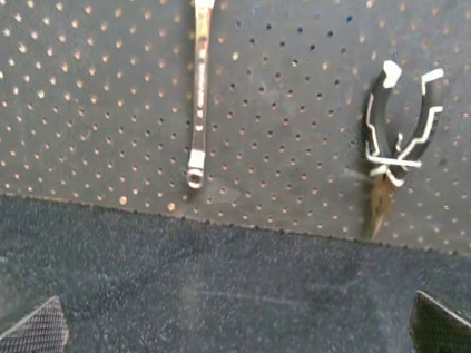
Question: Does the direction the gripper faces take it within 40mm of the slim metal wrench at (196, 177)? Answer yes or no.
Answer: No

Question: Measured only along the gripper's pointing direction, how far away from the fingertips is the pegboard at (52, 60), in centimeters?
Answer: 26.4cm

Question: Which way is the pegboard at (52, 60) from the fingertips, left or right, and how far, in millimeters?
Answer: 180mm left

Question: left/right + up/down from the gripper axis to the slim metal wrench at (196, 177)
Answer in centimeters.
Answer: 4.9cm left, 8.1cm down

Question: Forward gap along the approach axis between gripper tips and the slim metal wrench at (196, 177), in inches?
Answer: 9.7in

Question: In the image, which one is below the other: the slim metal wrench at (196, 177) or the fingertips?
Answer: The fingertips

